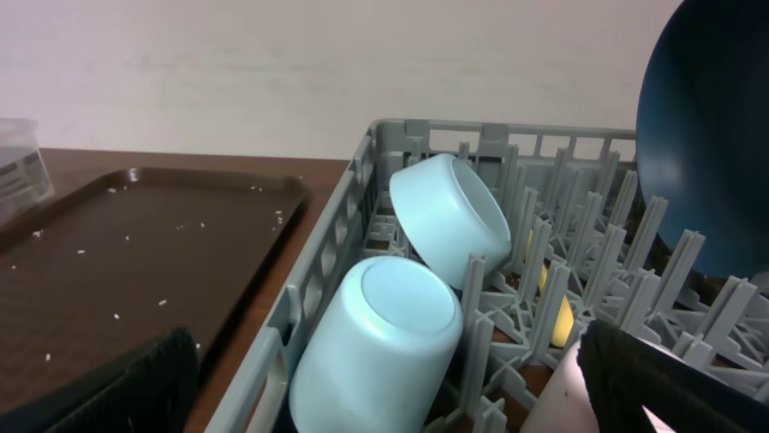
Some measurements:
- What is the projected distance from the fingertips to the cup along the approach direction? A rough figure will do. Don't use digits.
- five centimetres
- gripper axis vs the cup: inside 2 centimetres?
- no
